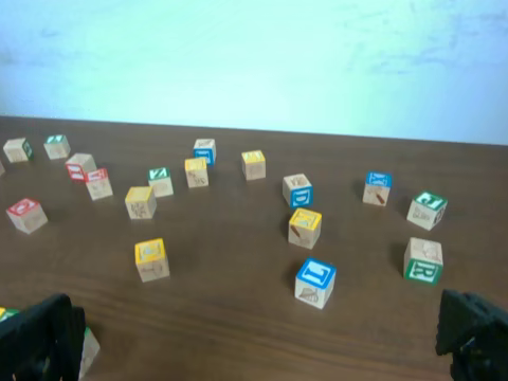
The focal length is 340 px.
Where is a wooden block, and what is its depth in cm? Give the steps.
Pixel: (314, 280)
Endpoints: (306, 301), (323, 263)
Apparent span = √((323 − 306)² + (301 − 263)²) = 42 px
Real span ≈ 4.1 cm
Distance from the camera = focal length × real span ÷ apparent span = 340 × 4.1 ÷ 42 = 33.2 cm
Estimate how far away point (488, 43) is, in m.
0.483
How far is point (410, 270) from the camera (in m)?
0.347
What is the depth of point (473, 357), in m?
0.078
